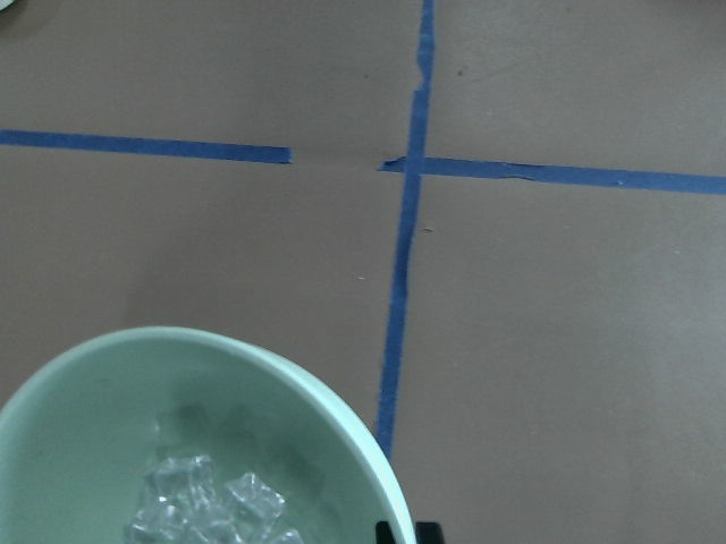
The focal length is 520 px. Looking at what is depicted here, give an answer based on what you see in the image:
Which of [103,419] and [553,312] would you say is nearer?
[103,419]

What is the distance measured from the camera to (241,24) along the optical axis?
1.065 feet

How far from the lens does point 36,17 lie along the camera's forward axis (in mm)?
337

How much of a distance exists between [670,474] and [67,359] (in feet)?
0.926

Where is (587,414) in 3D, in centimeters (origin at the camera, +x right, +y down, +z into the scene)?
(11.6, 7.5, 27.3)

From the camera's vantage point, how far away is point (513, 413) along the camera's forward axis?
0.277m

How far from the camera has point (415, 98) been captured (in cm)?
30.8

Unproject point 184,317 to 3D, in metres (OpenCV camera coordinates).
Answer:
(-0.103, 0.027, 0.300)

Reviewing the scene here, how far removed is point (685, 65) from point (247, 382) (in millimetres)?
295

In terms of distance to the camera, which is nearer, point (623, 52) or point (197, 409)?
point (197, 409)

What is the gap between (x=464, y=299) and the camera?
0.288m

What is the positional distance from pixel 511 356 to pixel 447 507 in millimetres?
85

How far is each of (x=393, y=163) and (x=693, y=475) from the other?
22.7 cm

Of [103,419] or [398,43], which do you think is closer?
[103,419]

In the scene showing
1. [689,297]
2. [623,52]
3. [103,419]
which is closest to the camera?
[103,419]

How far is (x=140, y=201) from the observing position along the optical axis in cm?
31.3

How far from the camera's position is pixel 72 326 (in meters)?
0.305

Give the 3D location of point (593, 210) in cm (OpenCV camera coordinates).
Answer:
(12.7, -3.3, 29.0)

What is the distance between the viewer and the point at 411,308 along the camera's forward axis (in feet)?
0.952

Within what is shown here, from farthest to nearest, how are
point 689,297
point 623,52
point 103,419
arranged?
point 623,52 → point 689,297 → point 103,419

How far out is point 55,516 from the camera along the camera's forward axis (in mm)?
188

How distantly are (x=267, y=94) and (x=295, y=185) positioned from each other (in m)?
0.060

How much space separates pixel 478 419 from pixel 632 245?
0.415 ft
